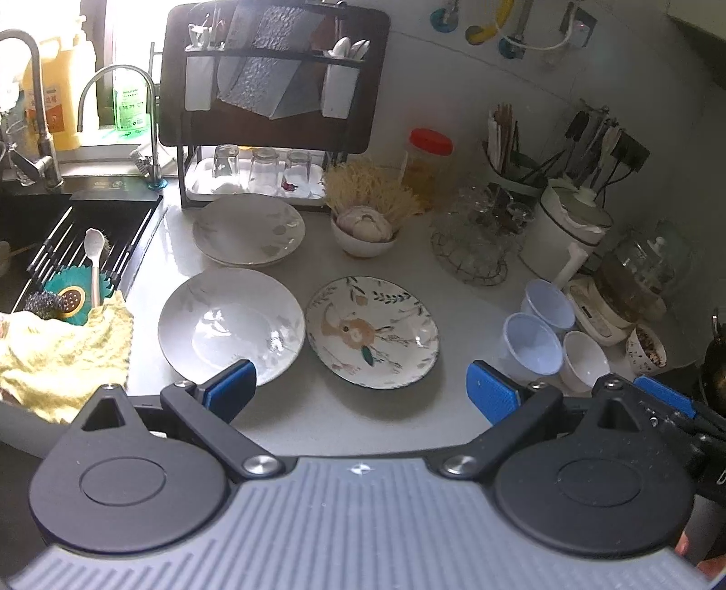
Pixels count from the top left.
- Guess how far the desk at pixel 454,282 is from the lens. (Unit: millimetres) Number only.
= 604
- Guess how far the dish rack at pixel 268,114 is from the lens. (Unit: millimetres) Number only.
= 489
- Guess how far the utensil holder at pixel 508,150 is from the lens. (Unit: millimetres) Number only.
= 661
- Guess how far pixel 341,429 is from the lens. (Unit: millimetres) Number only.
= 372
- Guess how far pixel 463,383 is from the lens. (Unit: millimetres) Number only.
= 457
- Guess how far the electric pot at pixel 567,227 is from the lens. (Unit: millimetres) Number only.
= 594
